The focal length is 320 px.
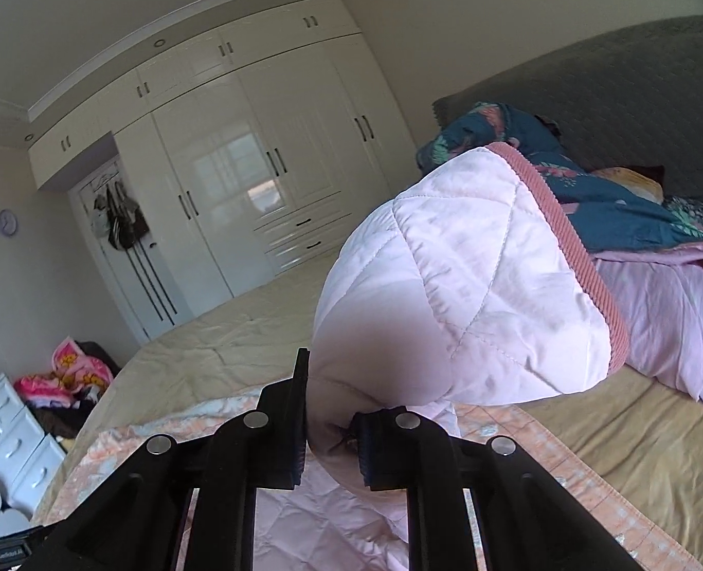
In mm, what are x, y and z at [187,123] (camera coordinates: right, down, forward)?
(-1348, -1356, 2119)

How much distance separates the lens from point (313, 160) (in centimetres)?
247.8

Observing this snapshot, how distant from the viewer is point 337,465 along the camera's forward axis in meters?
0.092

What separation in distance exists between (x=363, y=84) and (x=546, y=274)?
290.4 centimetres

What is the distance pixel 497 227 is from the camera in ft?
0.342

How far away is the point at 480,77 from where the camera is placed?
57.61 inches

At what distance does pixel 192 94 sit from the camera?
2.058 metres

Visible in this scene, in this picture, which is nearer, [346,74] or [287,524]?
[287,524]

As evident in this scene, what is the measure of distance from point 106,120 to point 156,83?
0.574 metres

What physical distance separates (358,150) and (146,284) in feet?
8.339

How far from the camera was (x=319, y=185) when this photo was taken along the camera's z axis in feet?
8.350

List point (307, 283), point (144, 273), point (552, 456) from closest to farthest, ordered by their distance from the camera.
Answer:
point (552, 456), point (307, 283), point (144, 273)

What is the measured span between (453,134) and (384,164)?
1.804 m

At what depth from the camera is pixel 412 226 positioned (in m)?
0.112

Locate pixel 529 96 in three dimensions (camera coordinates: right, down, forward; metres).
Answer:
(0.809, -0.825, 1.050)

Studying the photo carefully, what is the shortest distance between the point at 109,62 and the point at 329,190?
236.2 centimetres

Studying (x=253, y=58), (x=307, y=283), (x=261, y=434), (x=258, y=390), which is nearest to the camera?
(x=261, y=434)

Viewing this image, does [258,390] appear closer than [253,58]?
Yes

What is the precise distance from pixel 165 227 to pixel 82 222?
1.406 meters

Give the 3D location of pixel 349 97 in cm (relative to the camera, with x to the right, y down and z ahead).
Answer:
(0.5, -162.9, 240.1)

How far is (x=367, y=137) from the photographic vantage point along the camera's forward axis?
2.531m

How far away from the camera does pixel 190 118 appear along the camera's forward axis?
2114 millimetres

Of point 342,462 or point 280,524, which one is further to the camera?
point 280,524
